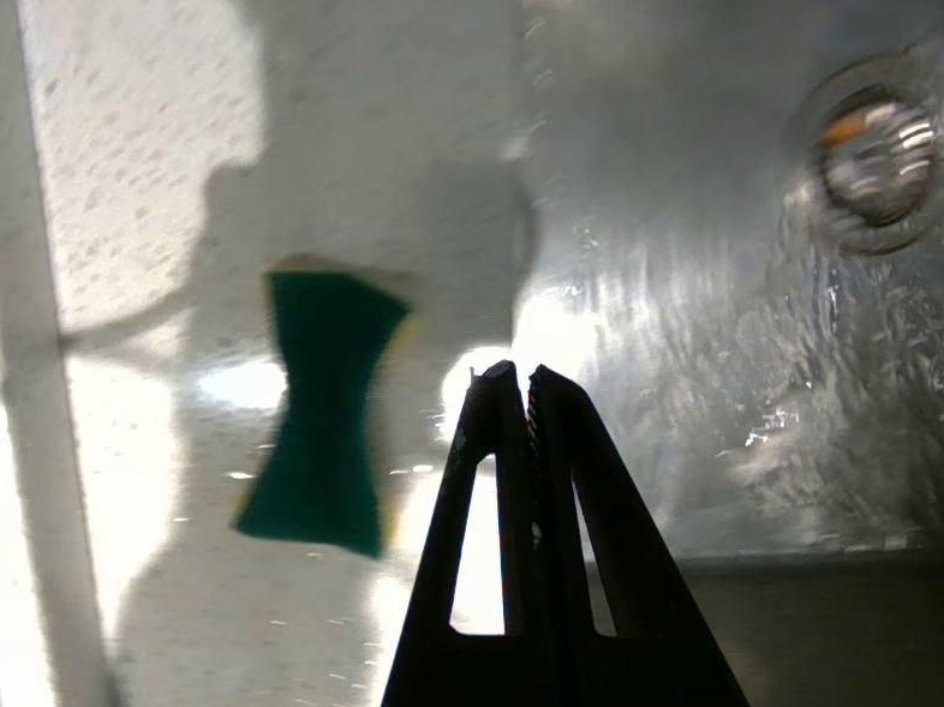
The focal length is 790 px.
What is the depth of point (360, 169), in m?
0.272
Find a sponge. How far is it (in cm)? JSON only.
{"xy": [309, 503], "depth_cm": 29.1}
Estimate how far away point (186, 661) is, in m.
0.300
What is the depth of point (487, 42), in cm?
26.8
